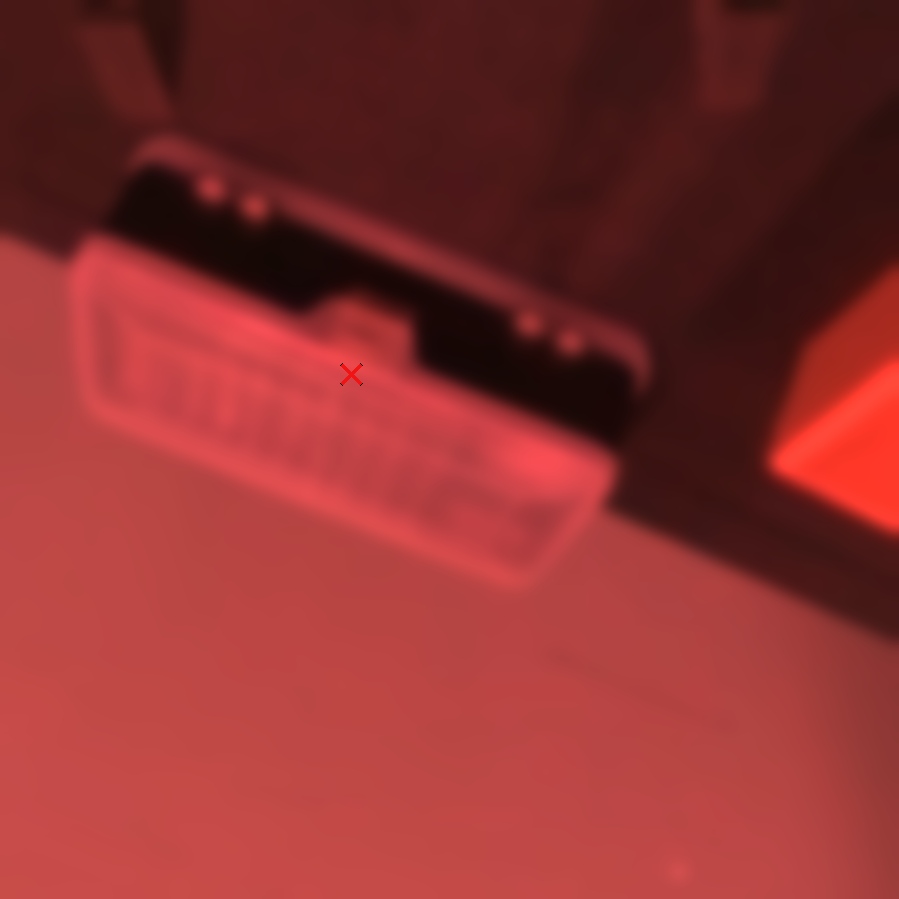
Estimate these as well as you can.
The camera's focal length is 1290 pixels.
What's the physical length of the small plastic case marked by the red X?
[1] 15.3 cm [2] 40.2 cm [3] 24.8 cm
1

